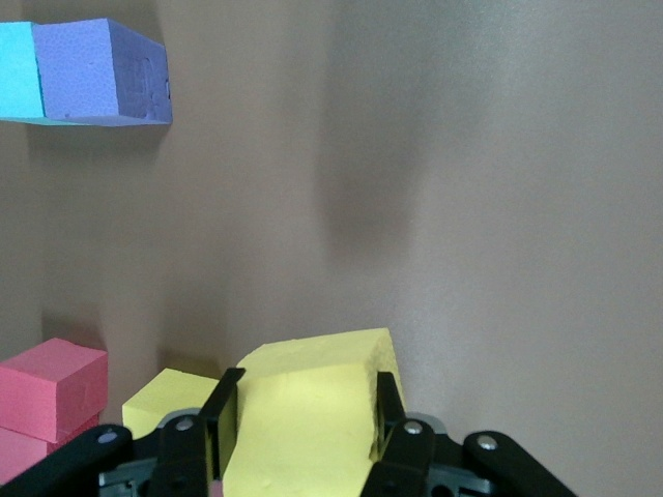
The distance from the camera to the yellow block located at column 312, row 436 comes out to 13.0 cm.
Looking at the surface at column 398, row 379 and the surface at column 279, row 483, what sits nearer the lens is the surface at column 279, row 483.
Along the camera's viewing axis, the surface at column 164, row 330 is 36.5 cm out.
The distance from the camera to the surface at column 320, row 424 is 13.0 cm.
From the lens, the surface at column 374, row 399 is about 13.5 cm away.
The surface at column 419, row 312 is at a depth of 31.5 cm.
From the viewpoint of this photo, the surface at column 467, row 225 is 29.5 cm away.
